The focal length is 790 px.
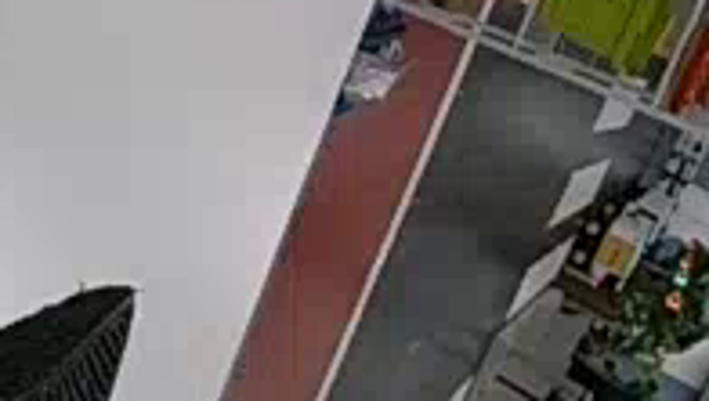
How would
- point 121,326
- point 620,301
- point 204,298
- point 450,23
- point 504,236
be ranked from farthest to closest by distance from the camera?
point 620,301 > point 504,236 > point 450,23 > point 204,298 > point 121,326

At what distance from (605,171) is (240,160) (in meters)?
7.990

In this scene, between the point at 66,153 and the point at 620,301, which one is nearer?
the point at 66,153

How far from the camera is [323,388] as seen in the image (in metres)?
3.421

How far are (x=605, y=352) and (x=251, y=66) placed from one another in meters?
10.253

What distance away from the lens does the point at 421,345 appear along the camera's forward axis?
476.4 cm

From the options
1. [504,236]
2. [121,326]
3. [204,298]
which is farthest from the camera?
[504,236]

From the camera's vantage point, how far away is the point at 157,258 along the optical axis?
0.491 meters

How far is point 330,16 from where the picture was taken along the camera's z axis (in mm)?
519

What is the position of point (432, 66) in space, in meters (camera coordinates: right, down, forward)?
(0.314, -0.534, 3.071)

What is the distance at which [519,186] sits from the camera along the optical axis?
504.5 cm

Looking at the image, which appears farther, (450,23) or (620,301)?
(620,301)

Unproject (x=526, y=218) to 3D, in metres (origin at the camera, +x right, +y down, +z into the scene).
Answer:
(1.274, 0.129, 5.723)

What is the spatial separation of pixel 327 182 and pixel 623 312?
690.0cm

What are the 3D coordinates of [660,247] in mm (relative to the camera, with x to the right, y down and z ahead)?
(4169, 644, 10419)

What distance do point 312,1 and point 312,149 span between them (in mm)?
130

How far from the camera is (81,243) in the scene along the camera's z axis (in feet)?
1.400

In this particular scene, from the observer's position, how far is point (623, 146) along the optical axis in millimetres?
8427

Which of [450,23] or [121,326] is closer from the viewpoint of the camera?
[121,326]

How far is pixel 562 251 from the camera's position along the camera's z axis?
7959 mm

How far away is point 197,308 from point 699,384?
35.550 feet

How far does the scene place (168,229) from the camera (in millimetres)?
486

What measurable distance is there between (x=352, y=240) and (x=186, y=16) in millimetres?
2860
